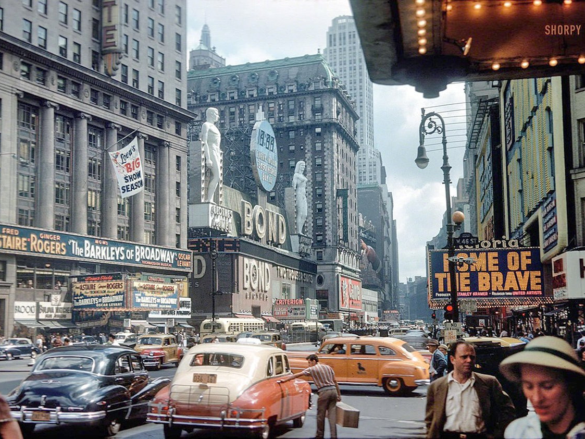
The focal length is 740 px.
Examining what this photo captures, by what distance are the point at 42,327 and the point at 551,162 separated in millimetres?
46588

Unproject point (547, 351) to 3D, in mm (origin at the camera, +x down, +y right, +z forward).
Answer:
(709, 1371, 3983)

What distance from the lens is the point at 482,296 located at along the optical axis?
124 feet

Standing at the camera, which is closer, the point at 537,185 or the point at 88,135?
the point at 537,185

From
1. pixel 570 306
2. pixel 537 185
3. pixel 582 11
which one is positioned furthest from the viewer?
pixel 537 185

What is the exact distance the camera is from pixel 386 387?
24.5 m

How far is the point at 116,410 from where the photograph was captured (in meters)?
15.2

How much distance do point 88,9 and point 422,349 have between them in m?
50.4

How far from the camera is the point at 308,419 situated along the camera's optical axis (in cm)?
1866

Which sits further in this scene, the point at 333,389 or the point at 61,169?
the point at 61,169

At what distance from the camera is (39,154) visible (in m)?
67.5

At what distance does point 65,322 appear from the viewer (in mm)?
66719

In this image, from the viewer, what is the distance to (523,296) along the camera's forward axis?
3715cm

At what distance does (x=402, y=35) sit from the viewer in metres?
6.82

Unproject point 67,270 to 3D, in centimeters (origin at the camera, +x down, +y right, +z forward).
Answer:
(479, -2099, 6897)

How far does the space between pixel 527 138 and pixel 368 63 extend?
3417 cm

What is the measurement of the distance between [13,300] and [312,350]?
1305 inches

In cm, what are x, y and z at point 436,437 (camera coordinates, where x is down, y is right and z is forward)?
(182, 121, 621)

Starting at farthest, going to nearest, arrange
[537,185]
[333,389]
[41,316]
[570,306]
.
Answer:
[41,316]
[537,185]
[570,306]
[333,389]

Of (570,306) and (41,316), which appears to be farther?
(41,316)

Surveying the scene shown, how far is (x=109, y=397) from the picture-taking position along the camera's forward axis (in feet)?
48.8

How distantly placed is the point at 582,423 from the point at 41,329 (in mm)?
64542

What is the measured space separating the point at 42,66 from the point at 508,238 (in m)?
43.3
